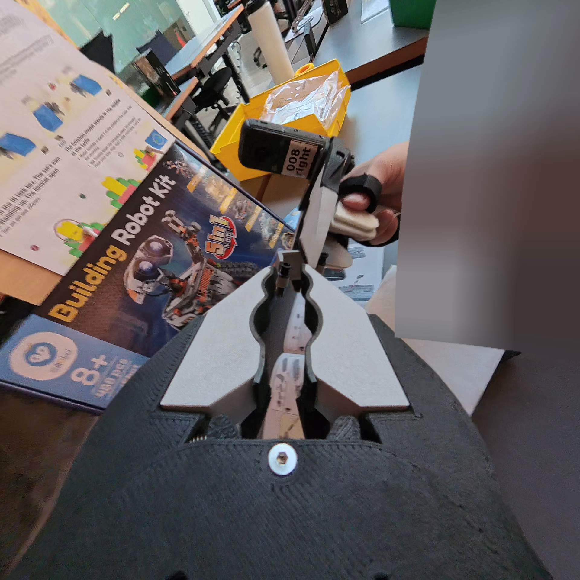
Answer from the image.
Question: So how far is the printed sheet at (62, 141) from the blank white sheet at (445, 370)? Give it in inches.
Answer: I'd say 20.4 inches.

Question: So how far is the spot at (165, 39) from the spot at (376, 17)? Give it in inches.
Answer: I'd say 113.7 inches.

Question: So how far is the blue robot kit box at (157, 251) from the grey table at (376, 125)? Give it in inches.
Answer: I'd say 20.2 inches.

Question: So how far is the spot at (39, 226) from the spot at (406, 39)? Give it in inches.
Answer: I'd say 34.3 inches.

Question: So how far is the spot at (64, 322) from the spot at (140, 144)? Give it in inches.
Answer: I'd say 11.4 inches.

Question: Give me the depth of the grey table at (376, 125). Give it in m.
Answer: Roughly 0.519 metres from the viewpoint.

